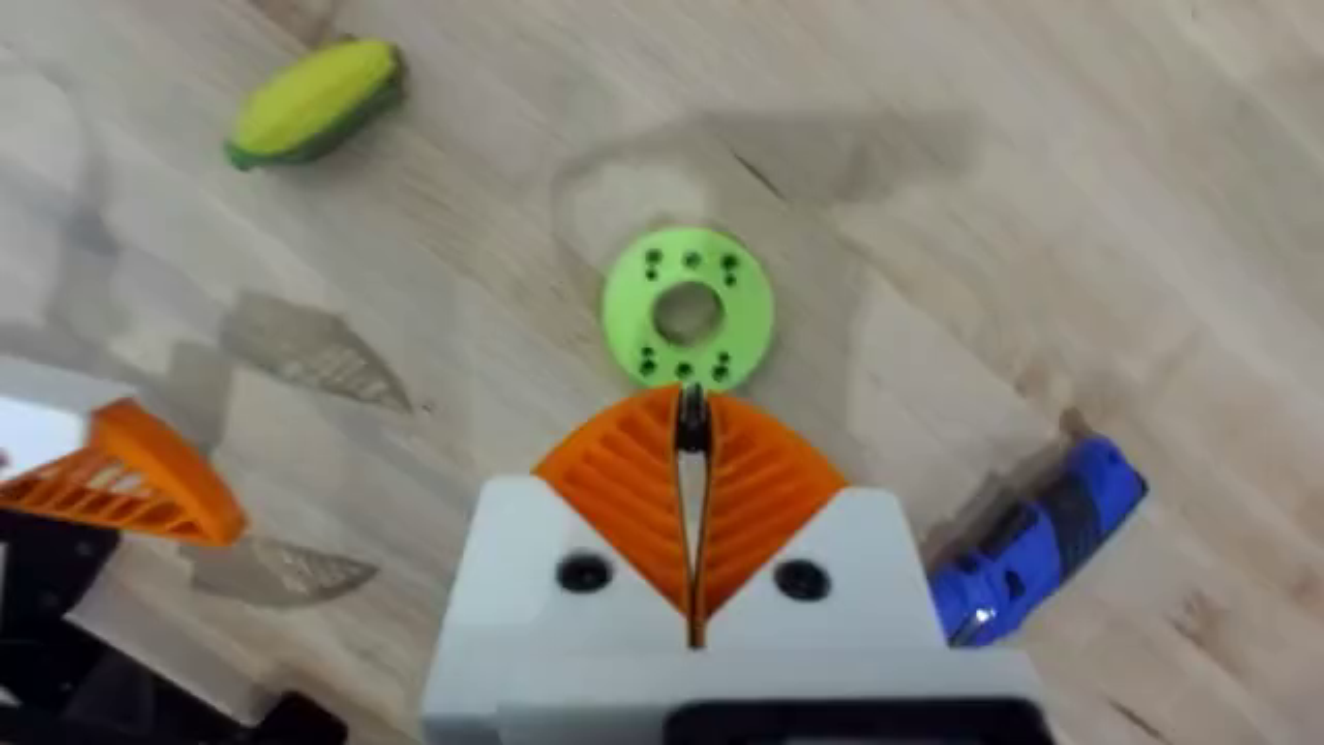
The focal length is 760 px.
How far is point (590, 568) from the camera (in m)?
0.12
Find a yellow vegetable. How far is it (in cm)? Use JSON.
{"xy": [313, 104], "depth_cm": 33.7}
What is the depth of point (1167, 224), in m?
0.40
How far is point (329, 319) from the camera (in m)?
0.40
